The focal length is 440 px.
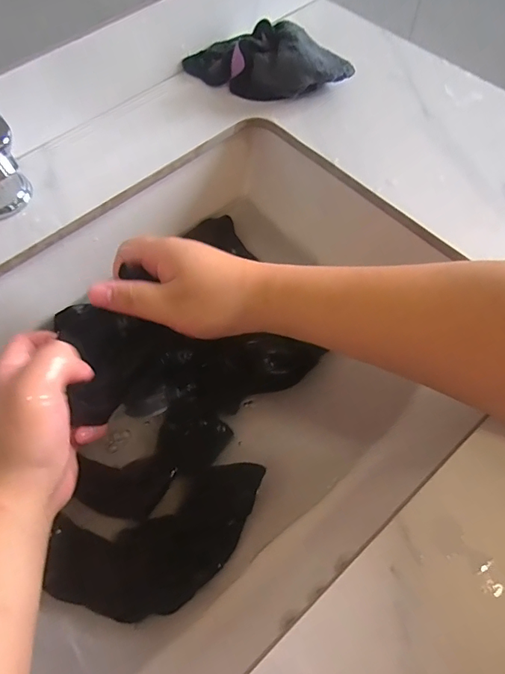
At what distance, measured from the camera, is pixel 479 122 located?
37.6cm

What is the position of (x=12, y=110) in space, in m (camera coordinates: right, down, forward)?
(-0.198, -0.187, 0.363)

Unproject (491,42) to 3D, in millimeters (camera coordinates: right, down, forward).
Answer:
(933, -1152, 1719)

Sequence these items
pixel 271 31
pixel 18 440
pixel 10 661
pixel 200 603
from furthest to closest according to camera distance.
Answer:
pixel 271 31
pixel 200 603
pixel 18 440
pixel 10 661

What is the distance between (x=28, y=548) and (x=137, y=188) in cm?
26.6

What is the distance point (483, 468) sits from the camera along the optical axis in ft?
0.802

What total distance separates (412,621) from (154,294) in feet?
0.757

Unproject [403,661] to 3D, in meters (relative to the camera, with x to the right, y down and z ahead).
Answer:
(0.070, 0.150, 0.204)

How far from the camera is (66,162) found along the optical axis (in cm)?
37.1

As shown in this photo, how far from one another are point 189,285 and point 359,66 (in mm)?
289

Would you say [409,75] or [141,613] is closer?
[141,613]

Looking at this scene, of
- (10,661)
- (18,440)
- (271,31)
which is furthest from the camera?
(271,31)

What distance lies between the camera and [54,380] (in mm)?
259

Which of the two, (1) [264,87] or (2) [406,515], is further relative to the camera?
(1) [264,87]

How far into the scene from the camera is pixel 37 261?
0.349 meters

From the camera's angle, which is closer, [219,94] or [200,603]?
[200,603]

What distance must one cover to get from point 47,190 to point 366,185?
0.841ft

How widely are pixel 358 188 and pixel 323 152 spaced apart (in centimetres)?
4.6

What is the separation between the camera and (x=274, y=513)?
0.313 metres

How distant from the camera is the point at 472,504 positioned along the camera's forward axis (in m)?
0.237

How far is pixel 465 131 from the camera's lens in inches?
14.65

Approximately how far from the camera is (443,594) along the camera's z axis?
218 mm
